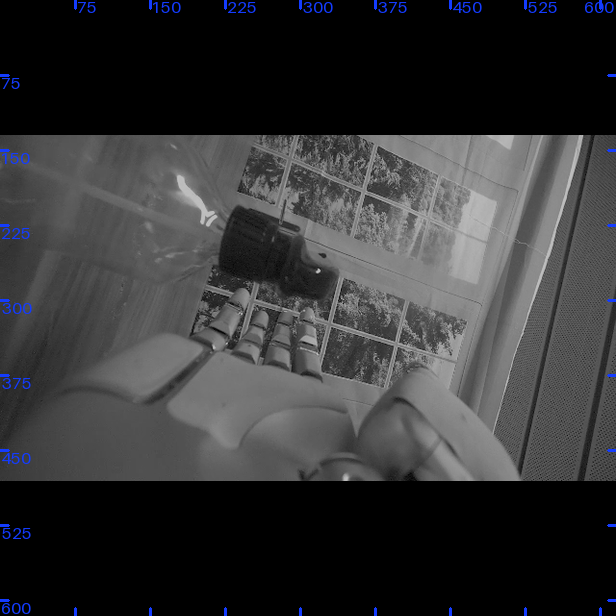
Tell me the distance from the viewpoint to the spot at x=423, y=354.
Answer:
From the lens, the spot at x=423, y=354 is about 60.1 centimetres away.
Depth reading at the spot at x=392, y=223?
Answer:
The spot at x=392, y=223 lies at roughly 56.7 centimetres from the camera.
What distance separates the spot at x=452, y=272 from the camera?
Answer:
From where the picture was taken, the spot at x=452, y=272 is about 60.5 centimetres away.
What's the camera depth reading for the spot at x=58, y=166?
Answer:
Looking through the camera, the spot at x=58, y=166 is about 13.5 centimetres away.
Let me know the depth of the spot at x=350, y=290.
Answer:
The spot at x=350, y=290 is at a depth of 55.2 centimetres.
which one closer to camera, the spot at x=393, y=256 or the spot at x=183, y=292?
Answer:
Of the spot at x=183, y=292 and the spot at x=393, y=256, the one nearer the lens is the spot at x=183, y=292.
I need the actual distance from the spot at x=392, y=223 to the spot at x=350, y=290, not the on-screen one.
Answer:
A straight line from the spot at x=392, y=223 to the spot at x=350, y=290 would be 19.8 centimetres long.
